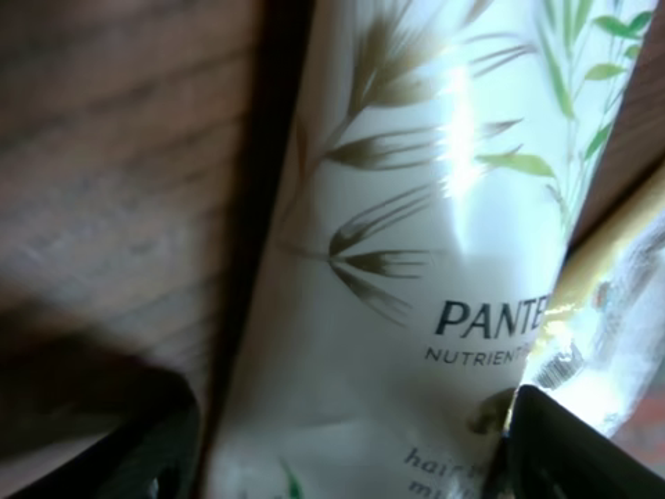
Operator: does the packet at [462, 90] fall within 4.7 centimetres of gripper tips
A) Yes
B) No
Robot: B) No
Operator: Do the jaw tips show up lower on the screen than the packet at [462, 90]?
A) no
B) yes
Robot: B) yes
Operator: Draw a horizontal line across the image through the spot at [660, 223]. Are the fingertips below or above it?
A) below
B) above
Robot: A) below
